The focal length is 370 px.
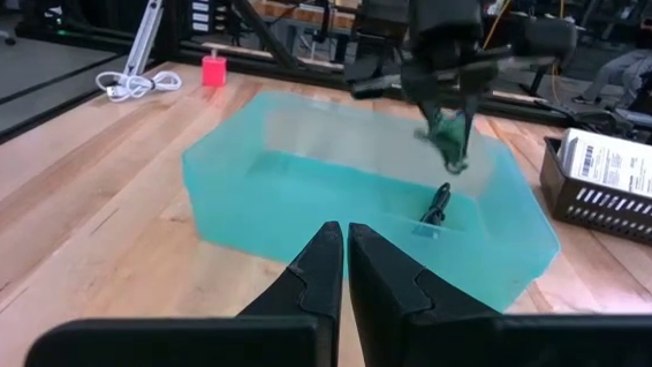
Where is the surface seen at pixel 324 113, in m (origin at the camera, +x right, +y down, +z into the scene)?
(-0.002, -0.076, 0.409)

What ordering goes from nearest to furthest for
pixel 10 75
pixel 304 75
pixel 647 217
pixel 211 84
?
pixel 647 217 → pixel 211 84 → pixel 304 75 → pixel 10 75

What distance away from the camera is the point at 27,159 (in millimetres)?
337

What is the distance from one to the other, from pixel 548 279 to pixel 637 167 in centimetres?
18.7

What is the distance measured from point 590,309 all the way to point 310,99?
30.8 centimetres

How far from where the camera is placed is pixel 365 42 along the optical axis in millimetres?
637

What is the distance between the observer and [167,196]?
1.058 feet

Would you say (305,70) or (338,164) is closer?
(338,164)

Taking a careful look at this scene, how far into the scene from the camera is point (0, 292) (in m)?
0.22

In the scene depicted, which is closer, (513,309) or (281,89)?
(513,309)

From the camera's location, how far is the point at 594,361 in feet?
0.12

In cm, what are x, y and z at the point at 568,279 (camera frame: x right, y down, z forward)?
(19.8, 7.9, 31.1)

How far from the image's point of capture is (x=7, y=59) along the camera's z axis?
283.7 cm

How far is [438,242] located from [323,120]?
212 mm

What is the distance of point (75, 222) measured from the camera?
0.912 ft

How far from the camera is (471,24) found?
28.8 centimetres

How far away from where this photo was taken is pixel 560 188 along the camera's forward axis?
37.6cm

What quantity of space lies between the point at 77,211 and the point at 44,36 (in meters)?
0.56

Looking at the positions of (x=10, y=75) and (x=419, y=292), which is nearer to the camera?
(x=419, y=292)

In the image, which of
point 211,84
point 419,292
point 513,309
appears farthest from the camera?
point 211,84

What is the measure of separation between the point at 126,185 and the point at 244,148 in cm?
11.2

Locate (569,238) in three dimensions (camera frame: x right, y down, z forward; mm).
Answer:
(235, 53, 367)

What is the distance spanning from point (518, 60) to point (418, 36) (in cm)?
8.6
